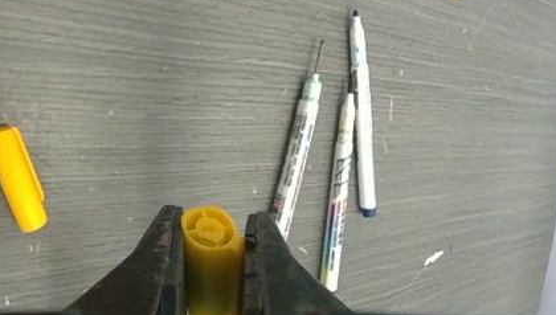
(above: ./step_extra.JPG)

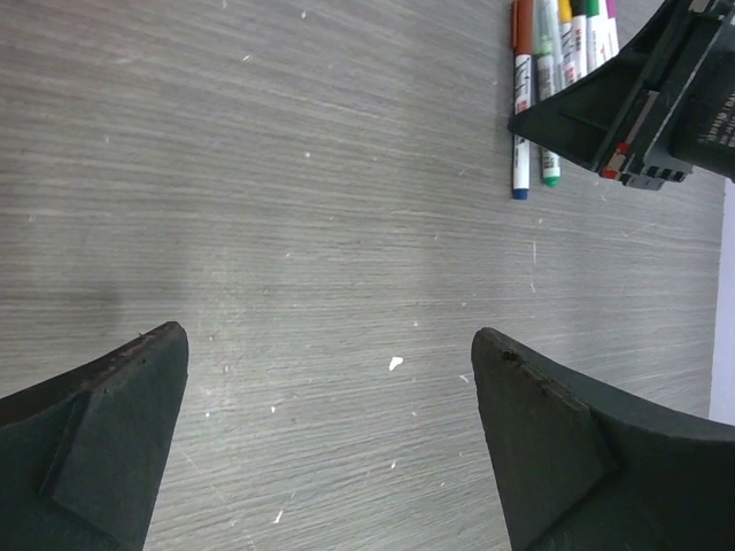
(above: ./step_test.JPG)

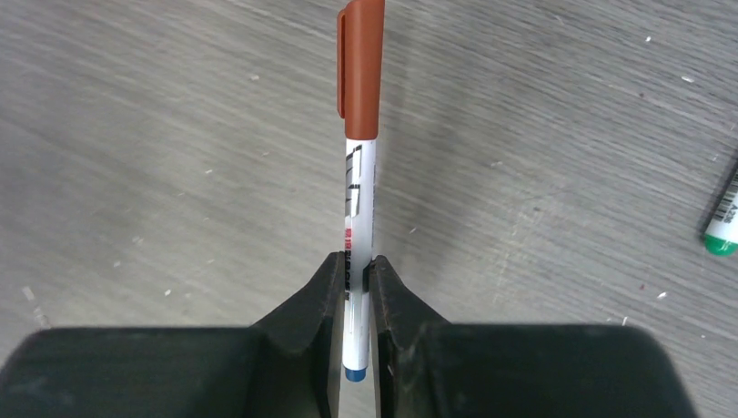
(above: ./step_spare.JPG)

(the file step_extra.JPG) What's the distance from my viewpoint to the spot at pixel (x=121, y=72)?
about 23.3 cm

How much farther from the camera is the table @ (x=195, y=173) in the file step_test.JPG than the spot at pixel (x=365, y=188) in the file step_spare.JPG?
8.7 cm

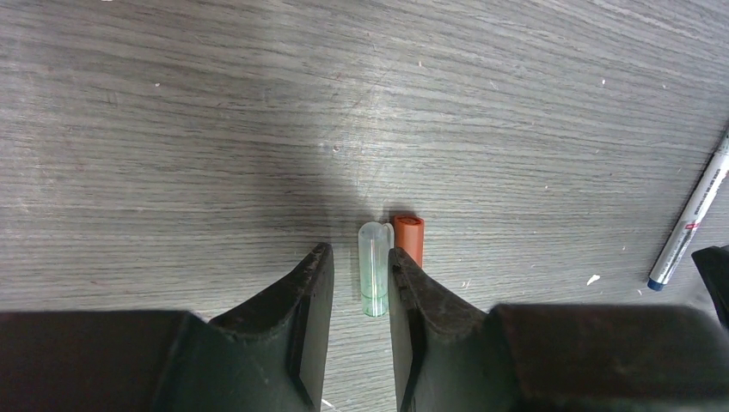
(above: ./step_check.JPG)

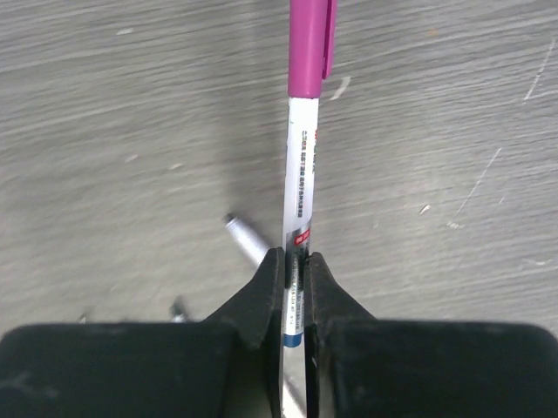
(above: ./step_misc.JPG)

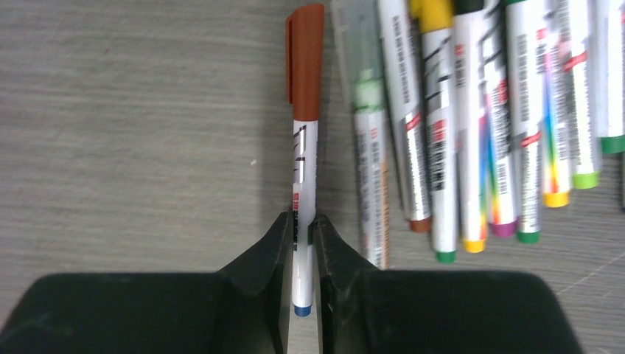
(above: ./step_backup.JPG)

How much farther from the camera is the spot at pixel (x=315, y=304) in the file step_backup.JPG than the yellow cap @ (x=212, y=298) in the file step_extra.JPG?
4.4 cm

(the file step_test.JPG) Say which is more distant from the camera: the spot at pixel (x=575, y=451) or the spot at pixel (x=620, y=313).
the spot at pixel (x=620, y=313)

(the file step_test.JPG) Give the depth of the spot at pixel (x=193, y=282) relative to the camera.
about 22.0 cm

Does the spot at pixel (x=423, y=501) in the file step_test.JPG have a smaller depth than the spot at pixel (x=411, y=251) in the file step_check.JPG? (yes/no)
no

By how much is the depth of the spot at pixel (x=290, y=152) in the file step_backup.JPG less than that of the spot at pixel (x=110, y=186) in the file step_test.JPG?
5.6 cm

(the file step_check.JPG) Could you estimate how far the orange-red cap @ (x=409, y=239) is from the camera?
about 15.1 cm

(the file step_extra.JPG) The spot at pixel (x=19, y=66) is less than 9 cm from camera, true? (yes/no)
no

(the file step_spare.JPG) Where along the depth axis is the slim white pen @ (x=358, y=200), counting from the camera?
about 13.3 cm

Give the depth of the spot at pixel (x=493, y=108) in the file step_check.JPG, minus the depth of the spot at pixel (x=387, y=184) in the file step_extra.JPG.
-25.0 cm

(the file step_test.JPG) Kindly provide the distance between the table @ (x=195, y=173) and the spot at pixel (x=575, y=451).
about 19.0 cm

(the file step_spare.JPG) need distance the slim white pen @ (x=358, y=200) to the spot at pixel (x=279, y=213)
about 7.6 cm

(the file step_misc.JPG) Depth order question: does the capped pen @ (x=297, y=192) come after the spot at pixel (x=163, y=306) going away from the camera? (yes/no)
no

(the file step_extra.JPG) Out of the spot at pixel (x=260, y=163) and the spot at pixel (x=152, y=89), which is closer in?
the spot at pixel (x=152, y=89)

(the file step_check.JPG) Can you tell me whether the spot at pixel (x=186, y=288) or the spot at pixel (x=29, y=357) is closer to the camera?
the spot at pixel (x=29, y=357)

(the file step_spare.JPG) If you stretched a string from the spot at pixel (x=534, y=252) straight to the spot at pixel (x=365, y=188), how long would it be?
about 9.4 cm

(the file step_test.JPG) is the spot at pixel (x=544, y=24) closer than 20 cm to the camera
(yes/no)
no

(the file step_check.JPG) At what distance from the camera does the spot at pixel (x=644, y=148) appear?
about 19.9 cm

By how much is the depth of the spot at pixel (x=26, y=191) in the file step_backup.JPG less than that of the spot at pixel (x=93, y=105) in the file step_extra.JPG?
7.0 cm

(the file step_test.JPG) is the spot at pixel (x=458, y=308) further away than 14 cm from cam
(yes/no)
yes

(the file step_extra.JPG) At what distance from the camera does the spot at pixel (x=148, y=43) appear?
about 24.1 cm

